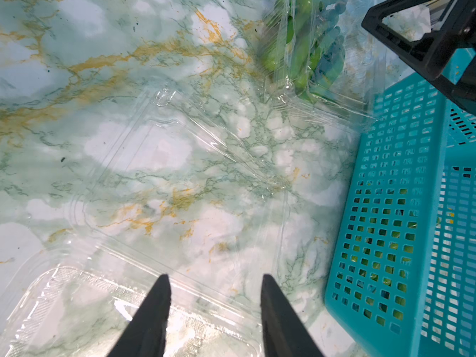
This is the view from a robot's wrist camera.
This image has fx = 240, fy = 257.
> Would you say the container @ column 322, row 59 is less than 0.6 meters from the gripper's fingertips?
yes
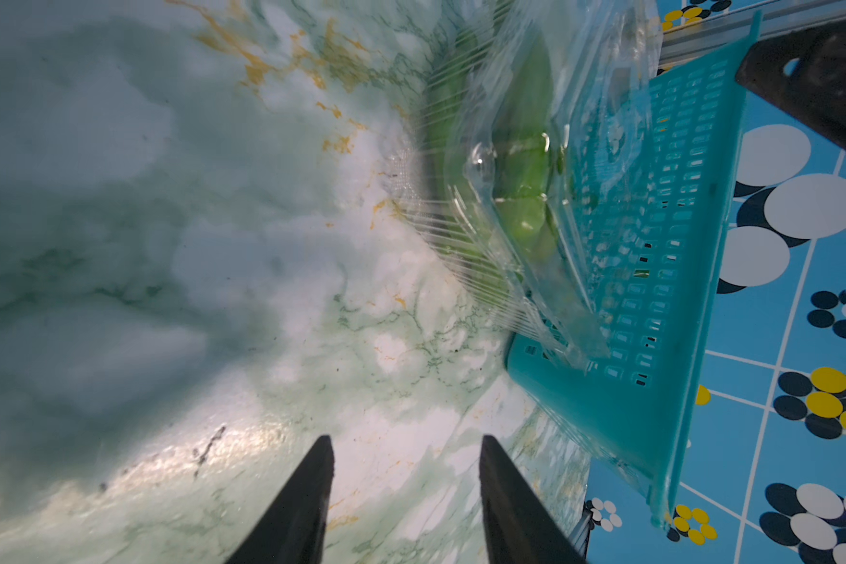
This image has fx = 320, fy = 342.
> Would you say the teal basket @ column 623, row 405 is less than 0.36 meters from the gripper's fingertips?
yes
